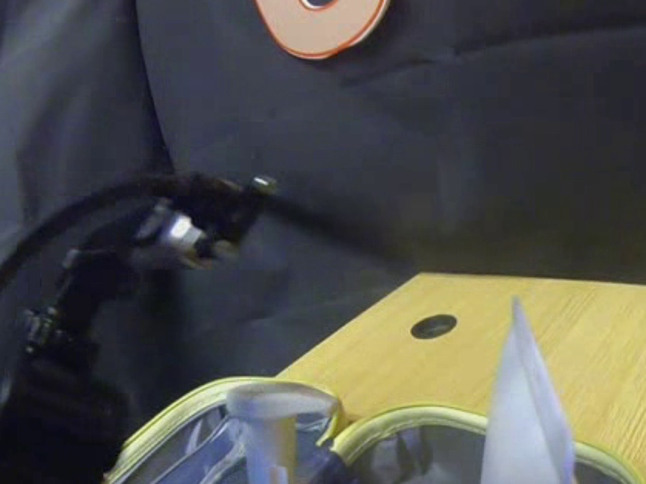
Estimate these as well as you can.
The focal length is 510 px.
**Which is more close to camera, pixel x=487, y=272 or pixel x=592, y=326?**
Pixel x=592, y=326

**Which is closer to the camera if you compare pixel x=611, y=60 and pixel x=386, y=423?**
Pixel x=386, y=423

**i need the depth for pixel x=639, y=272
(in cm) Round it.**
Approx. 44 centimetres

**At what distance from the camera does pixel x=588, y=202 appear? (in cm) Round it.**
Approx. 44 centimetres

**Report the depth value at pixel x=450, y=111. (in cm) Round it.**
Approx. 50 centimetres

**How far do you reckon pixel x=639, y=272 is from pixel x=588, y=202? (in cm) Round it.**
Approx. 10 centimetres

